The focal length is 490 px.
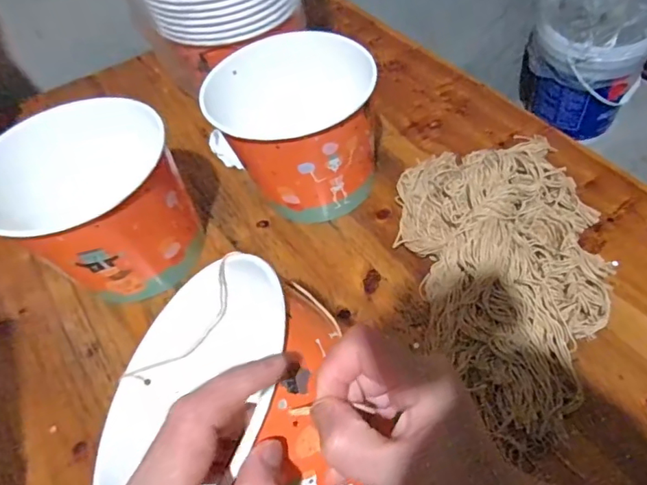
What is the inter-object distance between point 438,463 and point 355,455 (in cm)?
17.8

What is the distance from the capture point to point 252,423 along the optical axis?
23.1 centimetres

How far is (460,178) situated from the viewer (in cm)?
45.8

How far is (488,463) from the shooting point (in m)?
0.346

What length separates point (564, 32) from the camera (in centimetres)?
115.2

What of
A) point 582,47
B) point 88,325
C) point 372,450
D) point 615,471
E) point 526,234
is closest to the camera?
point 372,450

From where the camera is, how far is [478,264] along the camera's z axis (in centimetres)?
40.8

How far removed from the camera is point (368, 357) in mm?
228

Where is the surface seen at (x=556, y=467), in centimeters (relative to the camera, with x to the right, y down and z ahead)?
(16.7, 16.1, 32.8)

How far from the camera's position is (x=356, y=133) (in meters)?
0.467

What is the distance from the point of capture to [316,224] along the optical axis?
1.788ft

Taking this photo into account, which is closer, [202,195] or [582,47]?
[202,195]

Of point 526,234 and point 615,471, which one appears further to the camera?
point 526,234

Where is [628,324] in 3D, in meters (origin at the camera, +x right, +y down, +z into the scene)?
(0.270, 0.072, 0.394)

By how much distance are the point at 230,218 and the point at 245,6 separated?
22.4 centimetres

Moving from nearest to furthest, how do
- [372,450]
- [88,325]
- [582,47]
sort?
1. [372,450]
2. [88,325]
3. [582,47]

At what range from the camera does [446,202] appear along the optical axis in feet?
1.472

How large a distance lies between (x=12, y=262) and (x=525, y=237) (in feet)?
1.789

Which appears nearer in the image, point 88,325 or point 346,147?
point 346,147

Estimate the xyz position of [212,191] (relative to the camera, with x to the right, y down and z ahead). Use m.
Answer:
(-0.124, -0.060, 0.603)

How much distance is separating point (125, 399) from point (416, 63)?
556mm

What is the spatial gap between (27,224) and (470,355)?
0.371m

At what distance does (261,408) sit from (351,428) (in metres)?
0.044
